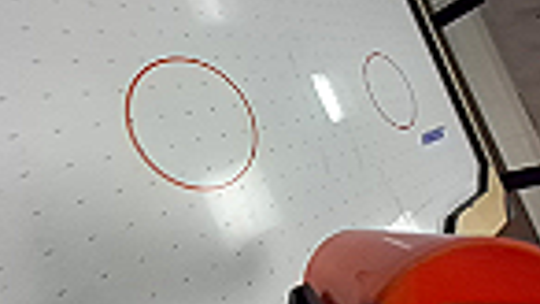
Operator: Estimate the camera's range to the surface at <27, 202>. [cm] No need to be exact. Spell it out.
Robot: nineteen centimetres
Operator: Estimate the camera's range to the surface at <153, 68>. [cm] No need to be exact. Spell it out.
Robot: twenty-six centimetres
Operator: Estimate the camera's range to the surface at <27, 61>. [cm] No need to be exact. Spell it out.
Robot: twenty-one centimetres
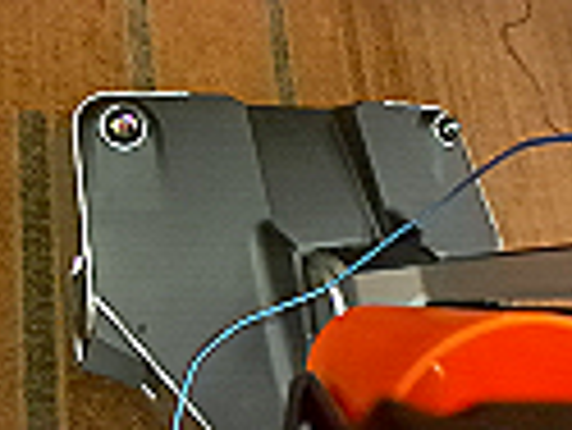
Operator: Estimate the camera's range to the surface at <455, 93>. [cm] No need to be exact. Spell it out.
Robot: one hundred twenty-seven centimetres
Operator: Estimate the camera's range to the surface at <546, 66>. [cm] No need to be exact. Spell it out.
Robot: one hundred fifty-five centimetres
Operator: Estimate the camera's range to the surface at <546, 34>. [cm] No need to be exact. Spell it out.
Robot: one hundred fifty-nine centimetres
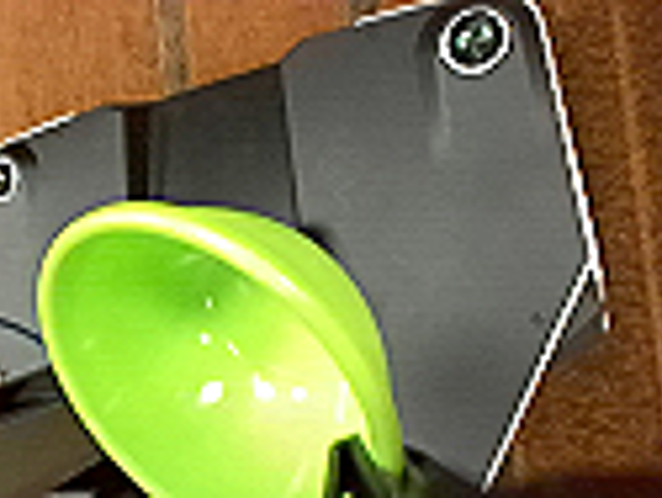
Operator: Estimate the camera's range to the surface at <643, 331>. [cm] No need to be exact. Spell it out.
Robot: sixty centimetres
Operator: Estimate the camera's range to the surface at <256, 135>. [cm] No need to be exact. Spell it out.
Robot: forty-nine centimetres
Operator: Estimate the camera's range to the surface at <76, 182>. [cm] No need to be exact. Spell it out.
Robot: fifty-two centimetres
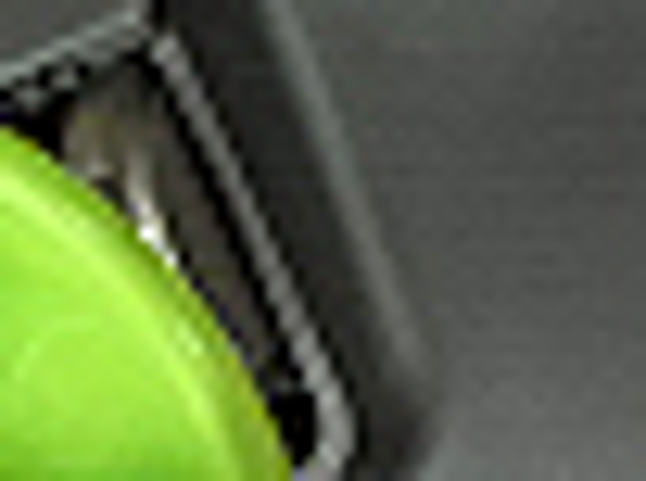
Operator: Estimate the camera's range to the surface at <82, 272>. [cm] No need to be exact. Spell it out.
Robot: fourteen centimetres
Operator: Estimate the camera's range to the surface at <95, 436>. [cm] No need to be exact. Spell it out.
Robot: sixteen centimetres
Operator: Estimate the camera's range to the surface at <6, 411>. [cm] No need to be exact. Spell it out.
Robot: sixteen centimetres
